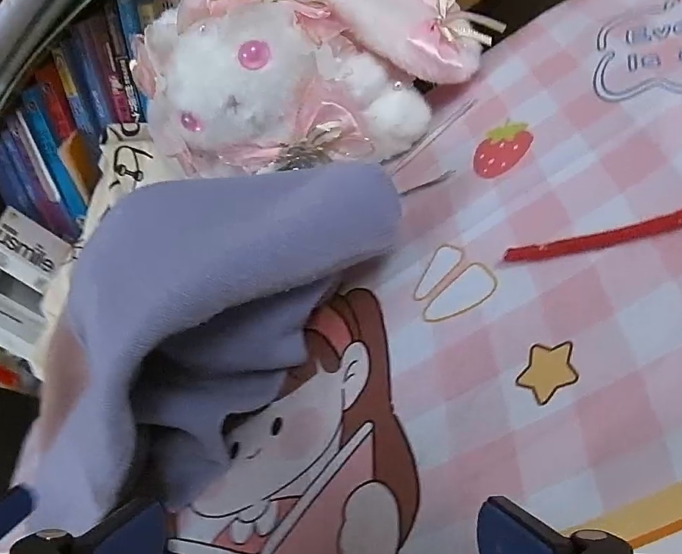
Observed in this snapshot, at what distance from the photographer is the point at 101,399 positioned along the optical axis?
23.2 centimetres

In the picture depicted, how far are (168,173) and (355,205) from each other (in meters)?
0.251

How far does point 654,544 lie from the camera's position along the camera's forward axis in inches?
5.25

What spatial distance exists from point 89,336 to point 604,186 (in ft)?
0.787

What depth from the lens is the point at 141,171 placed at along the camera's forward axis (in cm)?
48.4

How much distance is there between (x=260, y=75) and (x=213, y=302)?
144mm

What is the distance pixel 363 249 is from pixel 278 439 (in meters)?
0.110

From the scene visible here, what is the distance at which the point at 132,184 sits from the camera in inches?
19.42

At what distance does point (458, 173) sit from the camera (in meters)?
0.305

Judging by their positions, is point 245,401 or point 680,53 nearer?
point 680,53

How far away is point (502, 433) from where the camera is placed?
7.71 inches

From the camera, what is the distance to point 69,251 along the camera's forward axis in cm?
54.3

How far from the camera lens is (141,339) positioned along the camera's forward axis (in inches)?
9.07

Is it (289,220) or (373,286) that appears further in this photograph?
(373,286)

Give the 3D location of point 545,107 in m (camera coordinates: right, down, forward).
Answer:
(0.109, -0.094, 0.283)

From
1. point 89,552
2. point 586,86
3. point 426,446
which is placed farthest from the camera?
point 586,86

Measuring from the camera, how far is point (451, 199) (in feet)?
0.976

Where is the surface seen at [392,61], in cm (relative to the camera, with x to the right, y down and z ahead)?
(3.1, -12.9, 32.1)

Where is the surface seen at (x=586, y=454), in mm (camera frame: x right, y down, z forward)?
(81, 55, 167)

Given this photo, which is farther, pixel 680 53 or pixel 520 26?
pixel 520 26

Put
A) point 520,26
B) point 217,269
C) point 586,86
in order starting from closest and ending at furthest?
point 217,269 < point 586,86 < point 520,26

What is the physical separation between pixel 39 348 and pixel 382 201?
0.495m

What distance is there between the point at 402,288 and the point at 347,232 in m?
0.046
